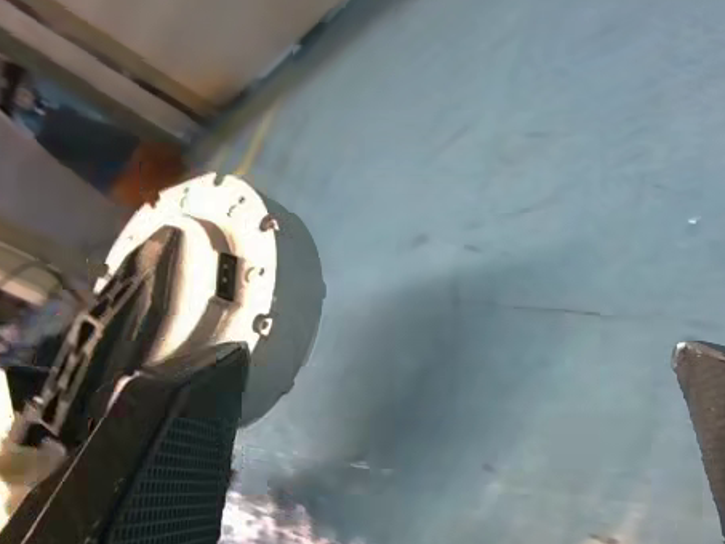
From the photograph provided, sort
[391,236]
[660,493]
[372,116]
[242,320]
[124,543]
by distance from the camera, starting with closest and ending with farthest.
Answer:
[124,543] < [660,493] < [242,320] < [391,236] < [372,116]

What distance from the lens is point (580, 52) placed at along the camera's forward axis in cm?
29.7

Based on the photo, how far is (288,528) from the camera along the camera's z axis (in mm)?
313

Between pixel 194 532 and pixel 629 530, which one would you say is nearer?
pixel 194 532

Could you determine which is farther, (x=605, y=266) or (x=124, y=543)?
(x=605, y=266)

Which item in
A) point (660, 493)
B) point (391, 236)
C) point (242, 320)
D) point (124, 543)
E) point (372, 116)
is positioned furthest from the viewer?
point (372, 116)

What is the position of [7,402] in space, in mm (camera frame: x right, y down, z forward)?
(-135, 50, 241)

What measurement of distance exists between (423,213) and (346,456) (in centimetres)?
13.7

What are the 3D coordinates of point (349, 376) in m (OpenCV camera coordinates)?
(-0.006, 0.056, 0.333)

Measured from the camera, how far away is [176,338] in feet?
0.674

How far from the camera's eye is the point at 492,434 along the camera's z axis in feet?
0.745

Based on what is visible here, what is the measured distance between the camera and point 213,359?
9.2 centimetres

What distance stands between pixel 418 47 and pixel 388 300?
229 mm

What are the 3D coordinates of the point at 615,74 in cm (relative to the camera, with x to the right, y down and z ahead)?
(10.8, -8.4, 26.7)

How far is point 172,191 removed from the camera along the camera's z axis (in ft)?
0.802

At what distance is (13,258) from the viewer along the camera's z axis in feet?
2.709

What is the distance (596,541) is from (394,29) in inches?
18.11

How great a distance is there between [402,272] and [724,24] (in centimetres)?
18.2

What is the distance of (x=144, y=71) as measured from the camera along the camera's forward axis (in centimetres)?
97.3

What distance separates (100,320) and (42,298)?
72.0 cm

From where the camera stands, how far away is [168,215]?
9.23 inches

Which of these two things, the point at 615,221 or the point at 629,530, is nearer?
the point at 629,530

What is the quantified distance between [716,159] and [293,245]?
5.55 inches
